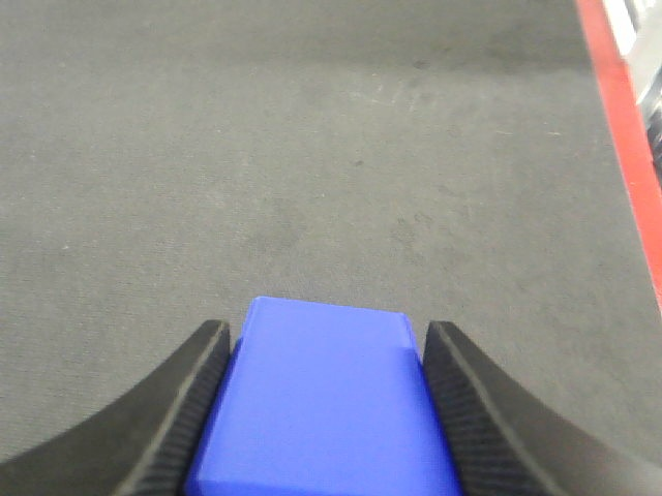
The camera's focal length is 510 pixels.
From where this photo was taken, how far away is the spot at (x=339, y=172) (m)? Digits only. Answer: 0.461
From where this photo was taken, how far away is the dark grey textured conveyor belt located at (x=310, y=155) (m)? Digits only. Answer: 0.474
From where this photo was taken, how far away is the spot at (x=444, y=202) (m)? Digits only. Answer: 0.439
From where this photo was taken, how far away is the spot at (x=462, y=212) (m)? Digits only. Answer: 0.432
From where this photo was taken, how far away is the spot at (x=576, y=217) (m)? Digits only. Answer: 0.427
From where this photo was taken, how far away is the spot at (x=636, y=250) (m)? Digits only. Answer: 0.407
